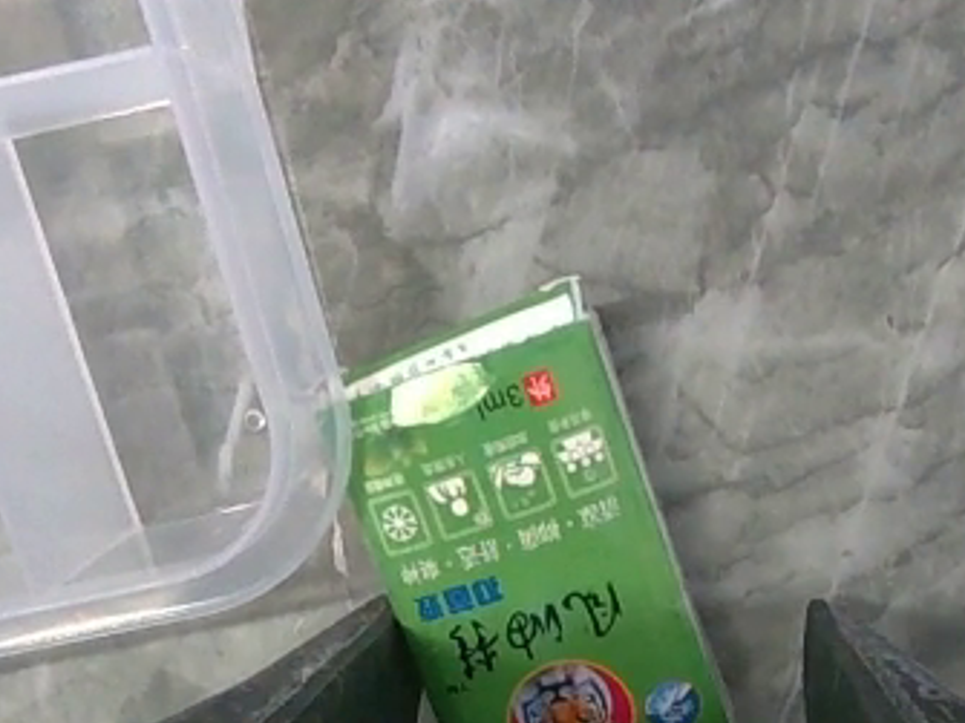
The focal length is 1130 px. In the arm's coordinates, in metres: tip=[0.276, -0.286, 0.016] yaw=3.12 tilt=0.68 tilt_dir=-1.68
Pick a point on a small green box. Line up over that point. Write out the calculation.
Small green box: pixel (528, 557)
Going straight down, the gripper lands at: (662, 636)
Error right in the picture ≈ -0.016 m
Error up in the picture ≈ 0.015 m
Picture right, in the arm's axes = (cos(yaw), sin(yaw)) = (cos(3.12), sin(3.12)) = (-1.000, 0.022)
Picture up, in the arm's axes = (-sin(yaw), cos(yaw)) = (-0.022, -1.000)
Move = error right · picture right + error up · picture up = -0.016 · (-1.000, 0.022) + 0.015 · (-0.022, -1.000) = (0.016, -0.015) m
Target = tip + move = (0.276, -0.286) + (0.016, -0.015) = (0.292, -0.301) m
Distance to move = √(0.016² + (-0.015)²) = 0.022 m
Already lined up (within 0.02 m)? 0.022 ≥ 0.02, so no
